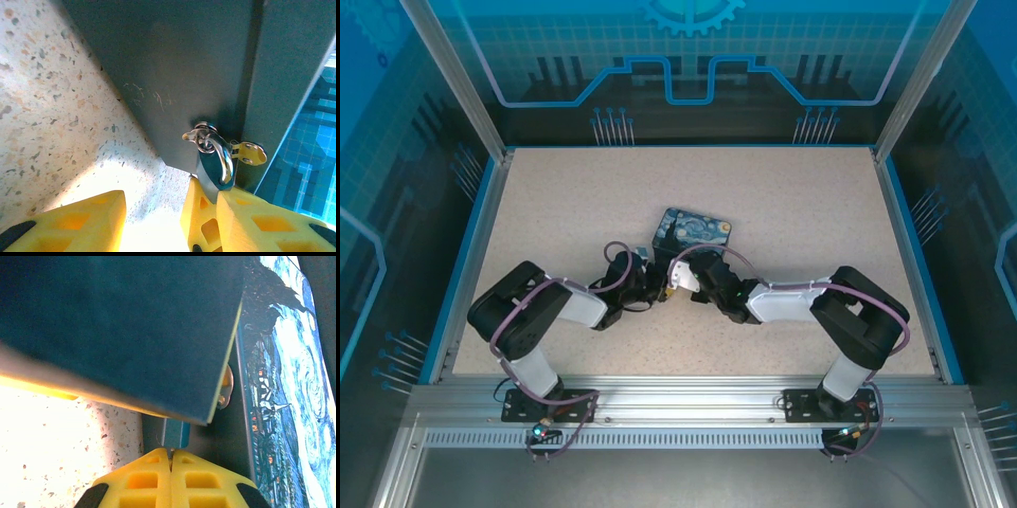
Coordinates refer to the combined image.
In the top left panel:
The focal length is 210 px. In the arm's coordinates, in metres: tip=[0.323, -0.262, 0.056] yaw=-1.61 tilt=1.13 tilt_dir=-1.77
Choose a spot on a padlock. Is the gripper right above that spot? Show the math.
Padlock: pixel (214, 170)
Where the gripper would land: (96, 168)
Offset right in the picture ~ 0.017 m
Offset up in the picture ~ 0.011 m
Picture right, in the arm's axes = (cos(yaw), sin(yaw)) = (cos(-1.61), sin(-1.61)) = (-0.039, -0.999)
Picture up, in the arm's axes = (-sin(yaw), cos(yaw)) = (0.999, -0.039)
Move = offset right * picture right + offset up * picture up = 0.017 * (-0.039, -0.999) + 0.011 * (0.999, -0.039) = (0.010, -0.017) m
Target = tip + move = (0.323, -0.262) + (0.010, -0.017) = (0.333, -0.279) m
Length of the move = sqrt(0.010**2 + (-0.017)**2) = 0.01972 m
Lined up (within 0.02 m)? 0.01972 < 0.02, so yes
